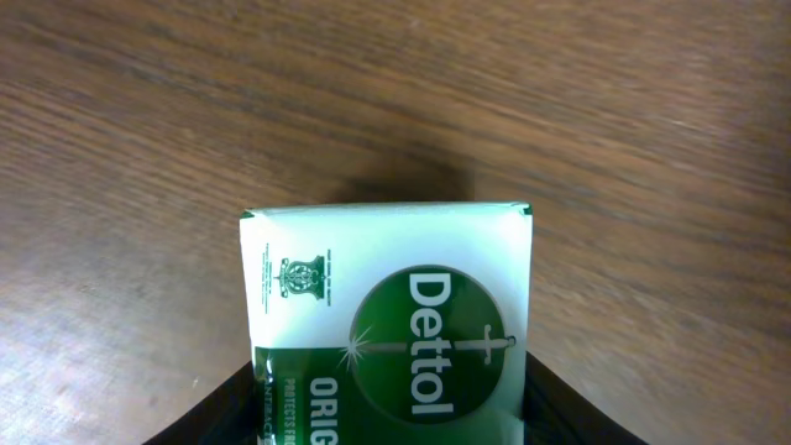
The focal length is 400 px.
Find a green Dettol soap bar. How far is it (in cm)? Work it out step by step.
Position in the image: (388, 284)
Edges: (250, 323), (527, 323)
Apparent size = 527 - 250 = 277 px
Actual size ≈ 5.0 cm
Distance = focal length * actual size / apparent size = 400 * 5.0 / 277 = 7.2 cm
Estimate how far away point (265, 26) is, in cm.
10.6
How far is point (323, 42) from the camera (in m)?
0.106
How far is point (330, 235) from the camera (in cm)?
7.1
